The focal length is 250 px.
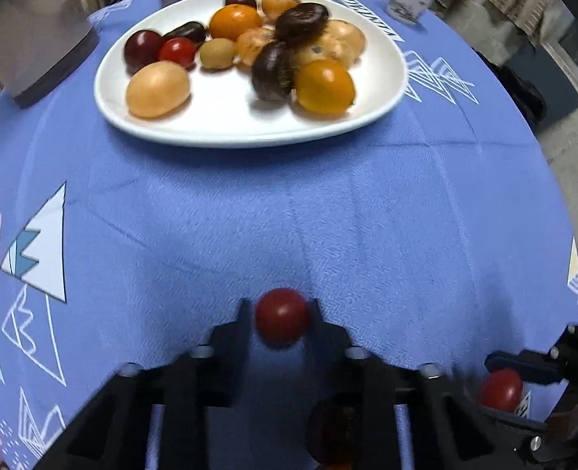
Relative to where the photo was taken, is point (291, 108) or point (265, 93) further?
point (291, 108)

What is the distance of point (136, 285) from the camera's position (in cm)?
11.9

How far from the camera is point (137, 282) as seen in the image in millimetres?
120

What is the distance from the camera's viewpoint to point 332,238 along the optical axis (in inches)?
5.49

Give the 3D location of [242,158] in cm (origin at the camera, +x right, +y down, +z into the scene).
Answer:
(-2.8, -4.7, 14.6)

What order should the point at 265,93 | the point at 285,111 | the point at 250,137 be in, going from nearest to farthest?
the point at 250,137, the point at 265,93, the point at 285,111

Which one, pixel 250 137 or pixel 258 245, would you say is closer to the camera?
pixel 250 137

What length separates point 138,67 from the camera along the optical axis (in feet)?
0.45

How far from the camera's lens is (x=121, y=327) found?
0.11 m

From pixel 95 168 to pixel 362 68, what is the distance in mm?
230

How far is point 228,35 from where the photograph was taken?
145mm

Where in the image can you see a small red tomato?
(282, 315)

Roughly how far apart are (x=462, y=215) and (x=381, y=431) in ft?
0.56

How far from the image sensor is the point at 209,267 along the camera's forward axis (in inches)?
5.01

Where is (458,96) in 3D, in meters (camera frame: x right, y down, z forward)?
(0.199, -0.163, 0.205)

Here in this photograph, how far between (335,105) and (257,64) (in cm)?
5.2

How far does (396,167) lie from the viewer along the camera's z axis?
159 millimetres

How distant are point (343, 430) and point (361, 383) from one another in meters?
0.06
